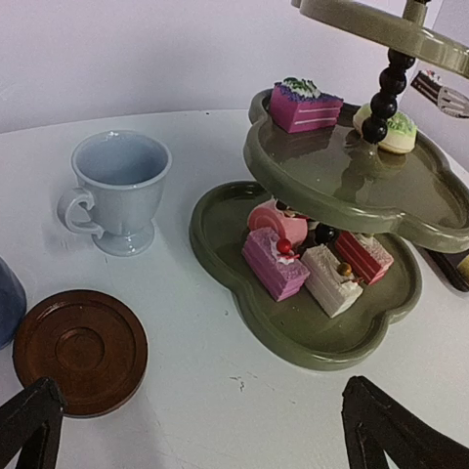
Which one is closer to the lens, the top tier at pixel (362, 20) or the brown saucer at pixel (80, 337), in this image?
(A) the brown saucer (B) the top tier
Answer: (B) the top tier
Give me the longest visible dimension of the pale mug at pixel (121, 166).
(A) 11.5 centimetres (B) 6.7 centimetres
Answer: (A) 11.5 centimetres
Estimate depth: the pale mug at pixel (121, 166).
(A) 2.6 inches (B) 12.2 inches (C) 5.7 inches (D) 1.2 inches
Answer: (B) 12.2 inches
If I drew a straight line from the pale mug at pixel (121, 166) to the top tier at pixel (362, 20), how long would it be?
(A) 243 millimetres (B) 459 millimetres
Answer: (A) 243 millimetres
